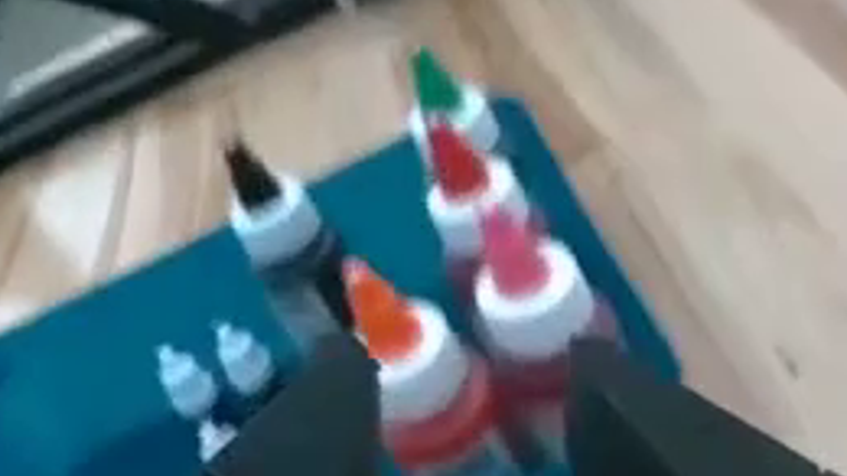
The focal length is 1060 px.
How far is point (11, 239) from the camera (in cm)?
66.7
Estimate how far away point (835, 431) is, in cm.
30.7
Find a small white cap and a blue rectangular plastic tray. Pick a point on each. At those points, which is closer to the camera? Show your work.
Small white cap: pixel (539, 321), depth ≈ 25.3 cm
Blue rectangular plastic tray: pixel (60, 454), depth ≈ 44.3 cm
Comparison: 25.3 < 44.3
Closer: small white cap
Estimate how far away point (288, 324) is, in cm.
36.8
